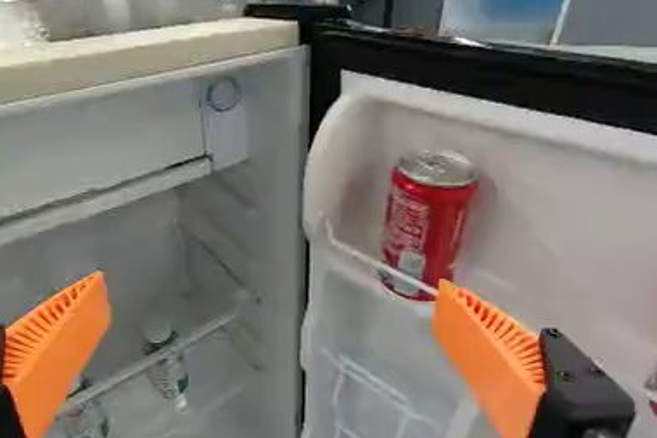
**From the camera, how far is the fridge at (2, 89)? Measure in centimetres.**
24.6

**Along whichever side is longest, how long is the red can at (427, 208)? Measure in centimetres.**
8.8

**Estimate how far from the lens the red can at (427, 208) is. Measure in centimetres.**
27.0

